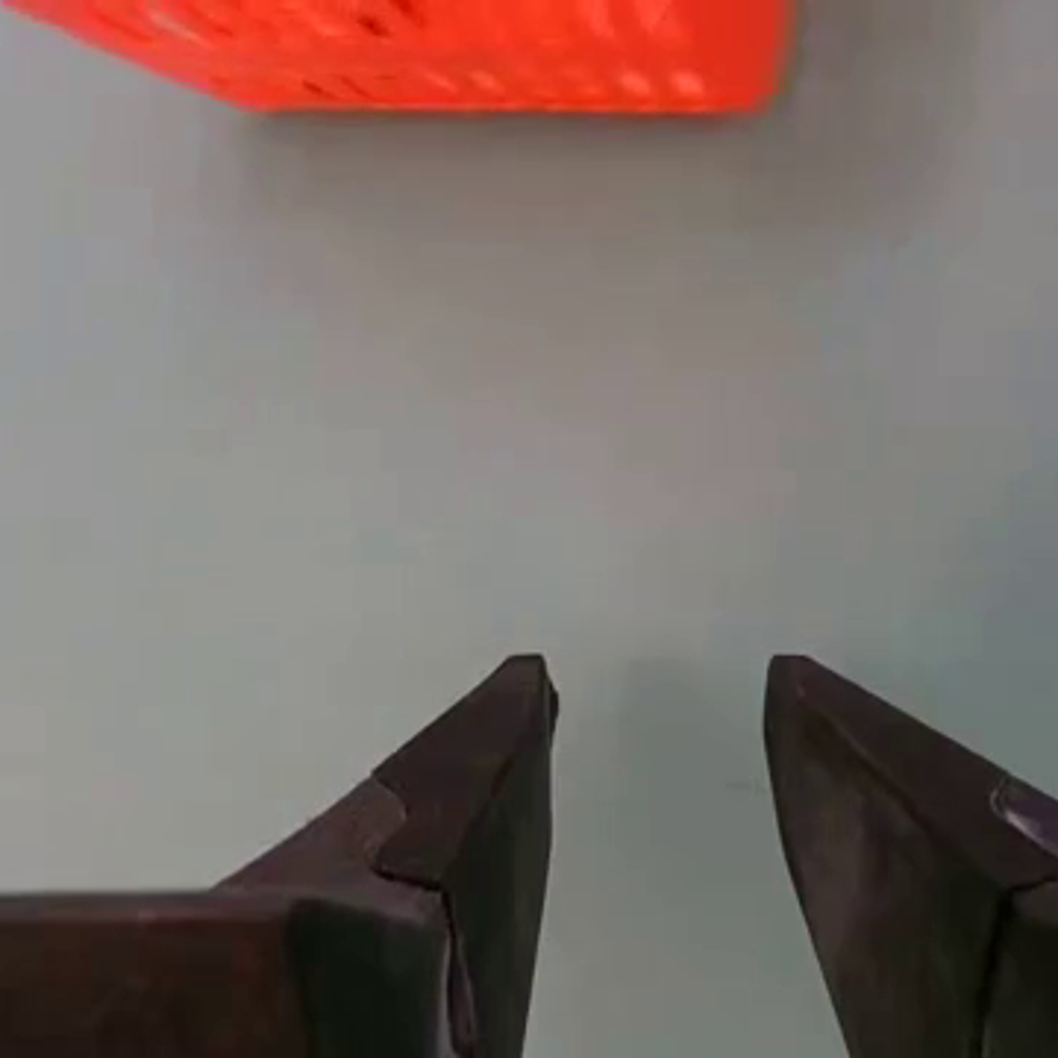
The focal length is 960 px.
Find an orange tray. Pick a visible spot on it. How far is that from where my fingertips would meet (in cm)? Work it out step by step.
Where the fingertips would meet: at (658, 702), depth ~ 11.0 cm
Orange tray: at (421, 48), depth ~ 11.5 cm
Forward = object depth - fingertip depth = 11.5 - 11.0 = 0.5 cm
Right of the fingertips ~ -2.8 cm
Down from the fingertips ~ -7.8 cm
Total distance = sqrt(forward**2 + right**2 + down**2) = sqrt(0.5**2 + (-2.8)**2 + (-7.8)**2) = 8.3 cm
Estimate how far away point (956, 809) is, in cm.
6.9
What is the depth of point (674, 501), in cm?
13.6
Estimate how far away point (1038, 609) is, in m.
0.123
